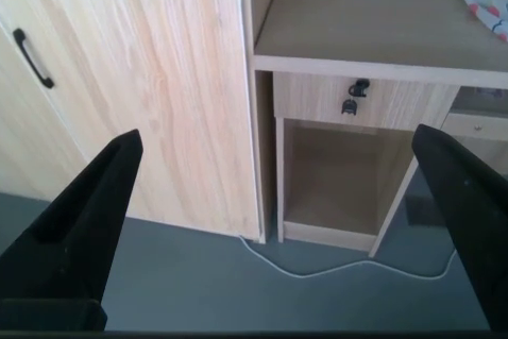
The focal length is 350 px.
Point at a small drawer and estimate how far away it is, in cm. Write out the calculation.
Pixel: (403, 104)
Edges: (274, 95), (447, 109)
Size in the image = √((447 − 274)² + (109 − 95)²) = 174 px
Actual size ≈ 27.6 cm
Distance = focal length × actual size / size in the image = 350 × 27.6 / 174 = 55.5 cm
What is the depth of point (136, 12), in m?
0.521
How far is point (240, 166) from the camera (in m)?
0.752
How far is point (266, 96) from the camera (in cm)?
65.9
